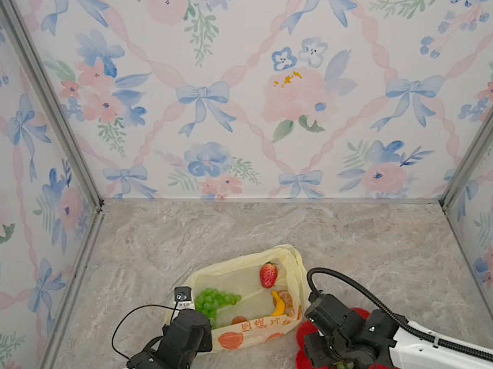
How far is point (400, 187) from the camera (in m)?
1.232
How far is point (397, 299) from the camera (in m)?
0.997
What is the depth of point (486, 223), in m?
1.068
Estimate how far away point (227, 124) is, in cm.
105.1
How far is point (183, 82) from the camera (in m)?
0.949
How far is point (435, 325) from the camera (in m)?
0.951
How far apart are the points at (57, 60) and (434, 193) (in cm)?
120.3
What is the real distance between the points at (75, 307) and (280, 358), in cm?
57.3
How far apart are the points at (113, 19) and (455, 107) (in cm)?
90.5
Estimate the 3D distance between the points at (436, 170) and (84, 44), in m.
1.069
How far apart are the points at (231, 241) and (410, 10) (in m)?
0.734
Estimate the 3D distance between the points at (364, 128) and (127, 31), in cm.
67.1
